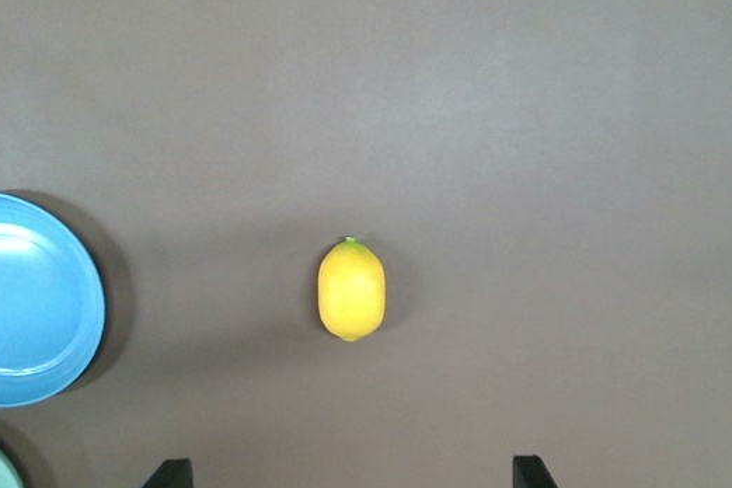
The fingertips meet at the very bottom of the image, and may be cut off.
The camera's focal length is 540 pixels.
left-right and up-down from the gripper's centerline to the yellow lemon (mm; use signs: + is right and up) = (-20, 20)
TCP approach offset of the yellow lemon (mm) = 303
